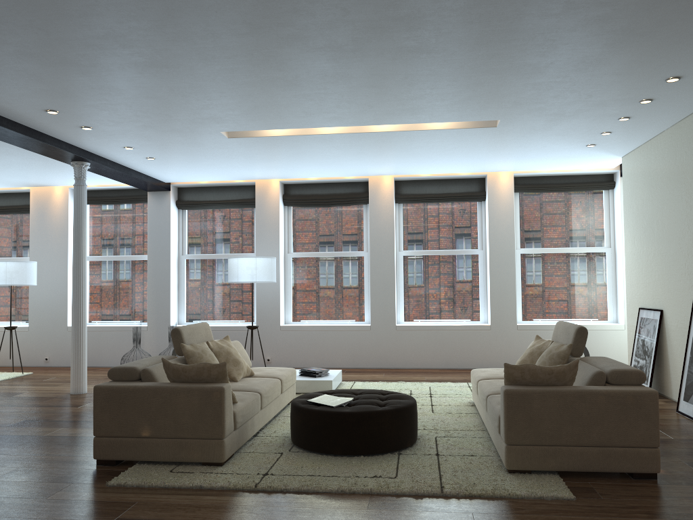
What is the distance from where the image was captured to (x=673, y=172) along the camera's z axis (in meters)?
6.50

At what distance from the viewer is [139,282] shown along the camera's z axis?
1024 cm

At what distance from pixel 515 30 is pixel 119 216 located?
26.7 feet

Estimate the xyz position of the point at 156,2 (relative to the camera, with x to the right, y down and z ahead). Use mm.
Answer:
(-1130, -1532, 3571)

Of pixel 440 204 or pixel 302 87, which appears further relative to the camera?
pixel 440 204

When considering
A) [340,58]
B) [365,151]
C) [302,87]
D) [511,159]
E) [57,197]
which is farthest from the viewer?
[57,197]

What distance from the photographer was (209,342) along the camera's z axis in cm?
579

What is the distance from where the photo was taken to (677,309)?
647 cm

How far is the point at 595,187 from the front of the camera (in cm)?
933

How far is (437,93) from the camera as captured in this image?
17.4 feet

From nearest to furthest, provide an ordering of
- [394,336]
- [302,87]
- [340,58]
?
[340,58] → [302,87] → [394,336]

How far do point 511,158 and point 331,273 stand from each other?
3408 millimetres

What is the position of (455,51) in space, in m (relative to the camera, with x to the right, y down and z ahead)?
(0.80, -1.52, 4.37)

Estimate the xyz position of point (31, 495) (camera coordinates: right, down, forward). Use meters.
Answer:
(-1.99, 1.49, 3.79)

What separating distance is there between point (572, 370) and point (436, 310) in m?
5.49

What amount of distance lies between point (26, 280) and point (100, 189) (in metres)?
2.05

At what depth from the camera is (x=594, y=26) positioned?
3.97m

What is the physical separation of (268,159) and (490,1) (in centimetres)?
481

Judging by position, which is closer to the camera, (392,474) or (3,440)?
(392,474)

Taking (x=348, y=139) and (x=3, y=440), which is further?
(x=348, y=139)

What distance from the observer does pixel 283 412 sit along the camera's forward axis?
6.10 m

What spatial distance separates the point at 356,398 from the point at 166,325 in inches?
222

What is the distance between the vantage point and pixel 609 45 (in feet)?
14.1
